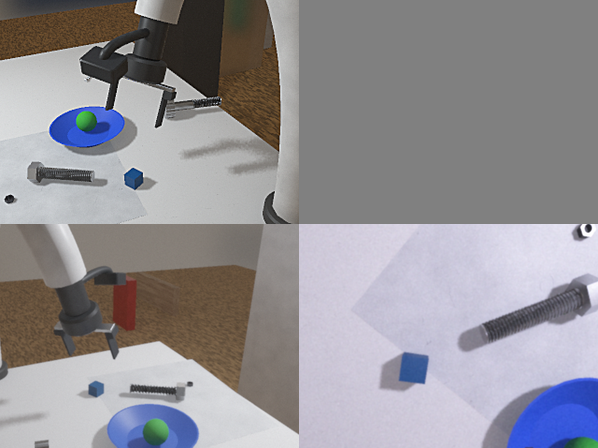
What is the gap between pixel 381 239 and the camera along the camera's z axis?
20.9cm

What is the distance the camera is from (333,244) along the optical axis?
205 mm

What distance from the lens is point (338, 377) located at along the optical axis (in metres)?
0.210

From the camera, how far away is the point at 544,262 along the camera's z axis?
0.225m

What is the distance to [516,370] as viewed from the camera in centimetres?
22.8

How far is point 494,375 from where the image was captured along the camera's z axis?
8.87 inches

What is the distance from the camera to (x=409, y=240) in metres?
0.211

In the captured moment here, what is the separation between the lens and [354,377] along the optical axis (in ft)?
0.693

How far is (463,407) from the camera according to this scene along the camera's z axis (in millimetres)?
224
